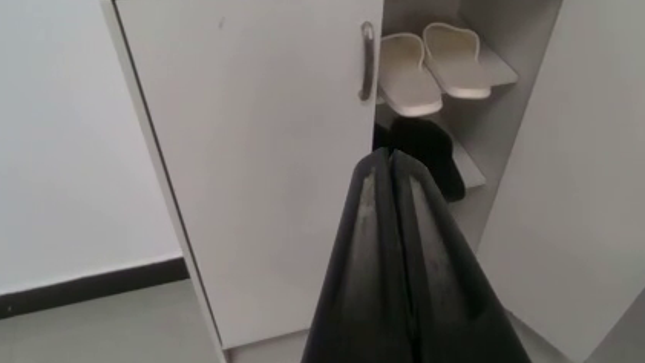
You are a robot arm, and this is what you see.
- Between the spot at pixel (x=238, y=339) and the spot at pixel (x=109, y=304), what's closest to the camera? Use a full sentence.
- Between the spot at pixel (x=238, y=339) and the spot at pixel (x=109, y=304), the one closer to the camera is the spot at pixel (x=238, y=339).
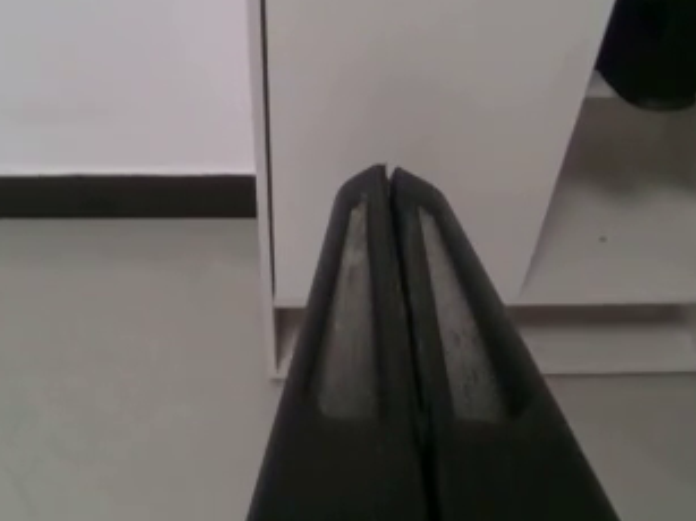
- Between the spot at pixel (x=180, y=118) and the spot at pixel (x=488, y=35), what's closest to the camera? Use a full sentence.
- Between the spot at pixel (x=180, y=118) and the spot at pixel (x=488, y=35), the one closer to the camera is the spot at pixel (x=488, y=35).
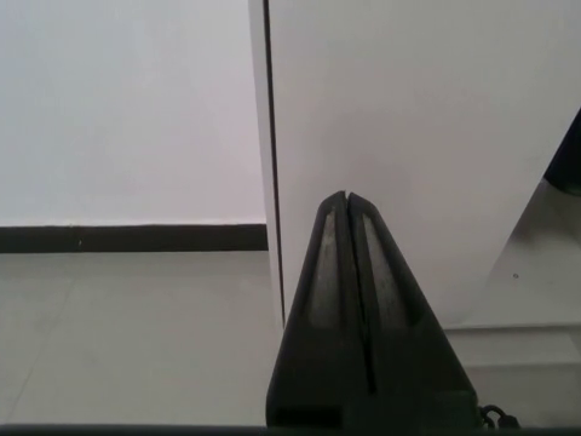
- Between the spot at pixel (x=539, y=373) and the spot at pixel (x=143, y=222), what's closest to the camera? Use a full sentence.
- Between the spot at pixel (x=539, y=373) and the spot at pixel (x=143, y=222), the one closer to the camera is the spot at pixel (x=539, y=373).
